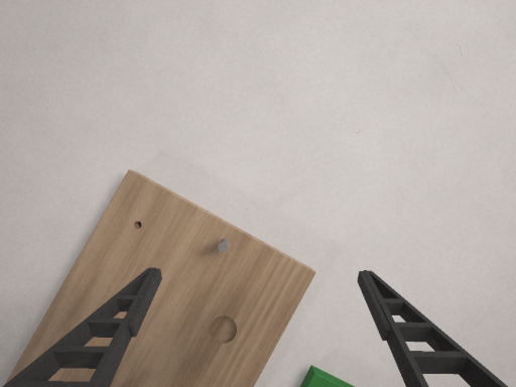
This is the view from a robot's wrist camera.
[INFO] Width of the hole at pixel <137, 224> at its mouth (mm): 5
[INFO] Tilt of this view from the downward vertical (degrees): 4
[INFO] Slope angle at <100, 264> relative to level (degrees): 0
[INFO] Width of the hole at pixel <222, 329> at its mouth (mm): 18
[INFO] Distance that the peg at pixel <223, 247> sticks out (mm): 16
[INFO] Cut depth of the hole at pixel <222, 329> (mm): 4
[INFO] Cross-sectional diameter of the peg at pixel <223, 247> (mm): 6
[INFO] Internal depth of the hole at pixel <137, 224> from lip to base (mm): 7
